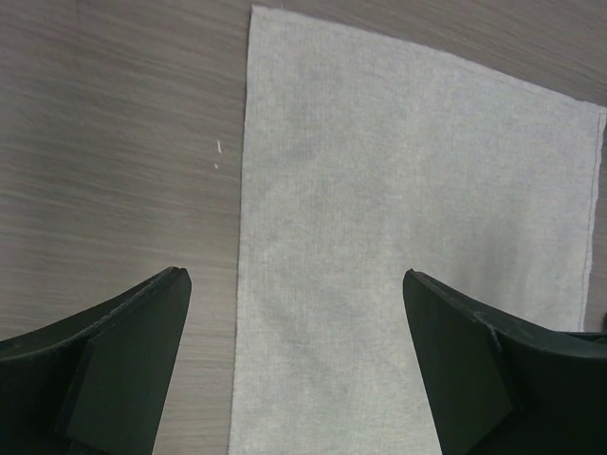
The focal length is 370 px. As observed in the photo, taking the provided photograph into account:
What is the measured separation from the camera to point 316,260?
0.377m

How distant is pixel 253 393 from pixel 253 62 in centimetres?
31.7

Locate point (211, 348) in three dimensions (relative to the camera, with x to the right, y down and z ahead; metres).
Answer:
(-0.087, 0.111, 0.347)

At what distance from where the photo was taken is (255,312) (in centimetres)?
35.9

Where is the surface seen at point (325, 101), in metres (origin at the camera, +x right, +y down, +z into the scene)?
(0.021, -0.126, 0.367)

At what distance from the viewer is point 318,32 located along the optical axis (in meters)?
0.360

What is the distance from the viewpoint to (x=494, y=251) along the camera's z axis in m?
0.456

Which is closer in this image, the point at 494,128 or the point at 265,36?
the point at 265,36

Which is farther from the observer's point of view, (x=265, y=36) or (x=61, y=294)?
(x=265, y=36)

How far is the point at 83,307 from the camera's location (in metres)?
0.308

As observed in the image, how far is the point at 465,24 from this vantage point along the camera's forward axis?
0.418 m

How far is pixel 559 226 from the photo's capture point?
492 millimetres

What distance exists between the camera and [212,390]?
1.150ft

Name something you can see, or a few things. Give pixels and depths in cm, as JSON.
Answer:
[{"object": "napkin", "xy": [409, 218], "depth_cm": 41.0}]

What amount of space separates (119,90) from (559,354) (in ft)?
1.122

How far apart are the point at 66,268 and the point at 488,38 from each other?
0.501 m

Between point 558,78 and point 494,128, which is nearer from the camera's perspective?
point 494,128

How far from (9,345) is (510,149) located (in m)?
0.506
